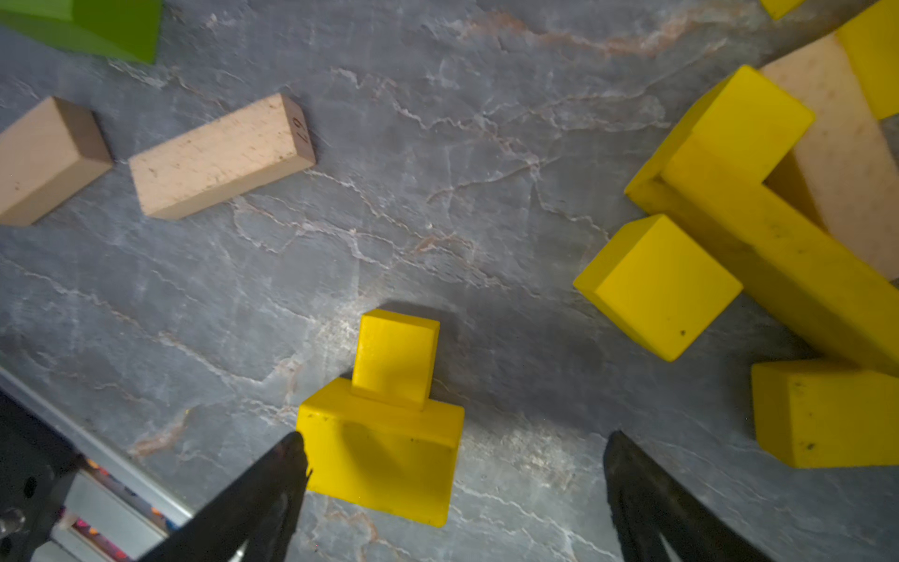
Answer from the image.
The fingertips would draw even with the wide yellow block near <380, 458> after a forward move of 0.8 cm.
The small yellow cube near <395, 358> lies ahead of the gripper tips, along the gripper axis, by 3.1 cm.
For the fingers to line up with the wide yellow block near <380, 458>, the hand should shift 2.5 cm to the left.
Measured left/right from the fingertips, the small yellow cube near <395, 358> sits 2.2 cm to the left.
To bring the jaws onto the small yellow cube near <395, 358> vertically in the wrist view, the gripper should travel 0.7 cm up.
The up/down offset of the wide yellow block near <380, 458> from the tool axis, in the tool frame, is 1.4 cm down.
